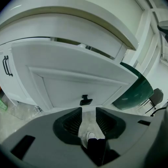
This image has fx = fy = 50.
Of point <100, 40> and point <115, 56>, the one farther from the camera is point <115, 56>.
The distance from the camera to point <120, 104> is 65cm.
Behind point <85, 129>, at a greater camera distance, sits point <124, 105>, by 16cm.
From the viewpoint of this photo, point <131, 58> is 70cm away.
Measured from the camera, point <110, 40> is 14cm away.
